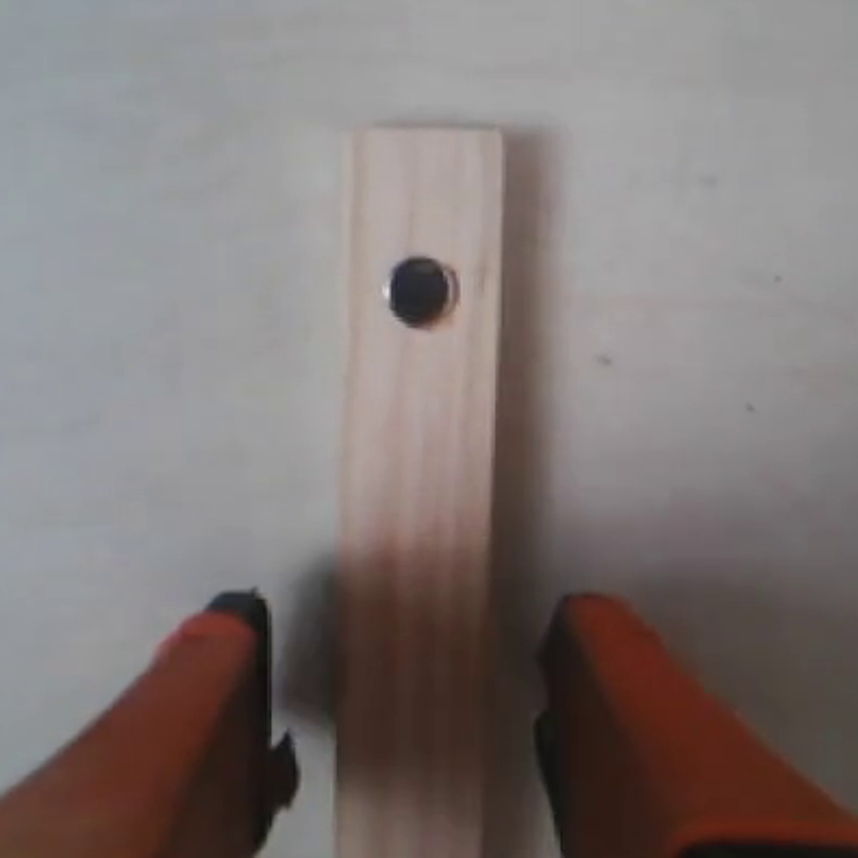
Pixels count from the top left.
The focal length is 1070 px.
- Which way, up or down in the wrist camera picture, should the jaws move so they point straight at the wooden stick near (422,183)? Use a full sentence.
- In the camera picture, the jaws need to travel toward the wooden stick near (422,183) by going up.
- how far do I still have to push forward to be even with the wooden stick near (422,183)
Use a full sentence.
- Counting only the direction the gripper points, the wooden stick near (422,183) is ahead of the jaw tips by 0.015 metres.
